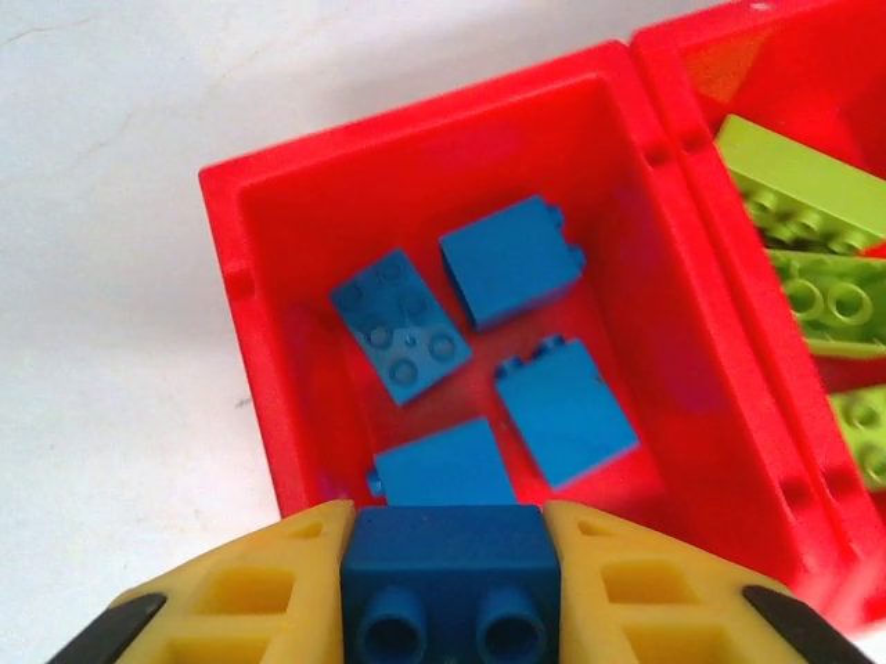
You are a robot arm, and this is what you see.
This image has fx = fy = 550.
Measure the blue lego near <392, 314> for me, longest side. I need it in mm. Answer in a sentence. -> The longest side of the blue lego near <392, 314> is approximately 46 mm.
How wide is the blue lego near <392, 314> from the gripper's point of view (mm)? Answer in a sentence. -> The breadth of the blue lego near <392, 314> is about 31 mm.
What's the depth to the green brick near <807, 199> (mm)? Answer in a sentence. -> Seen from the camera, the green brick near <807, 199> lies at a depth of 180 mm.
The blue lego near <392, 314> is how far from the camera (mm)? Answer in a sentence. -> The distance between the camera and the blue lego near <392, 314> comes out to 190 mm.
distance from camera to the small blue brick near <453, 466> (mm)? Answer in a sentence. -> The depth of the small blue brick near <453, 466> is 169 mm.
